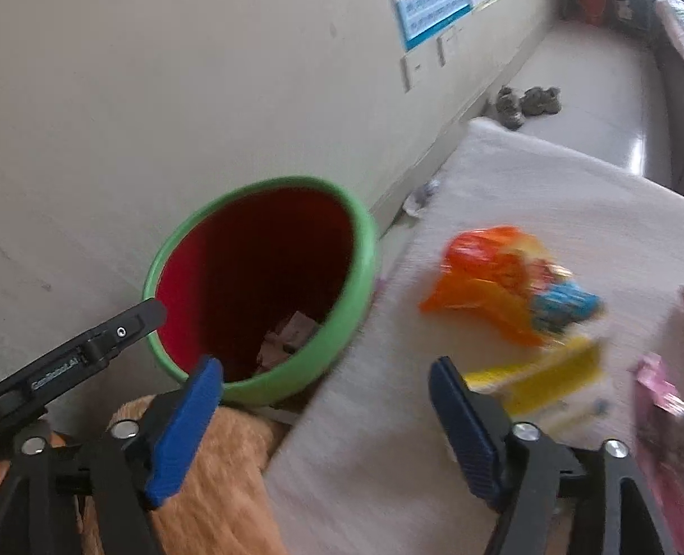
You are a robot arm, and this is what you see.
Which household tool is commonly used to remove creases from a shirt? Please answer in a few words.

A clothes iron

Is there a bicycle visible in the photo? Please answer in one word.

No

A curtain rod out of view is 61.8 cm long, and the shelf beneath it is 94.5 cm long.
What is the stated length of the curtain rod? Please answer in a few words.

61.8 cm

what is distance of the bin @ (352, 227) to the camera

Around 0.291 meters

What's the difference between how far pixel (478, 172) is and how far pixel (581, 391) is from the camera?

Around 0.154 meters

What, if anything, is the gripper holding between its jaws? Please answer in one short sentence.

The gripper is not holding anything between its jaws.

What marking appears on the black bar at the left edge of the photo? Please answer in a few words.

White lettering reading "GenrobotAI"

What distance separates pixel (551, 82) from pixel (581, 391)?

Around 1.460 meters

